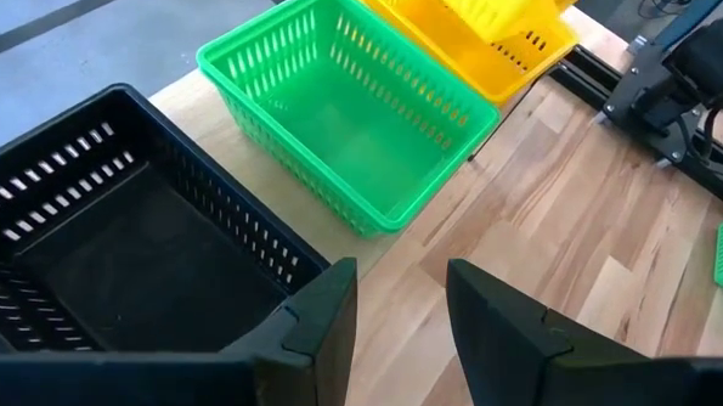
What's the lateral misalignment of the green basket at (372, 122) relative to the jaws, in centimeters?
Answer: 1.2 cm left.
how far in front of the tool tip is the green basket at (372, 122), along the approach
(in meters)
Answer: 0.203 m.
